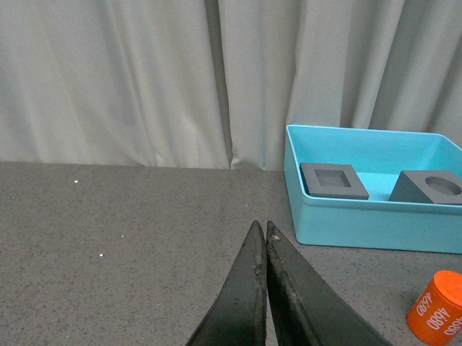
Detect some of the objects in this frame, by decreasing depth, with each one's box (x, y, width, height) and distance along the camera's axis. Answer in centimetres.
gray curtain: [0, 0, 462, 169]; 53.1 cm
gray block with hole: [389, 170, 73, 35]; 47.8 cm
gray block with hole: [301, 162, 68, 38]; 47.7 cm
light blue plastic bin: [284, 125, 178, 129]; 40.0 cm
orange cylinder: [407, 270, 55, 76]; 31.2 cm

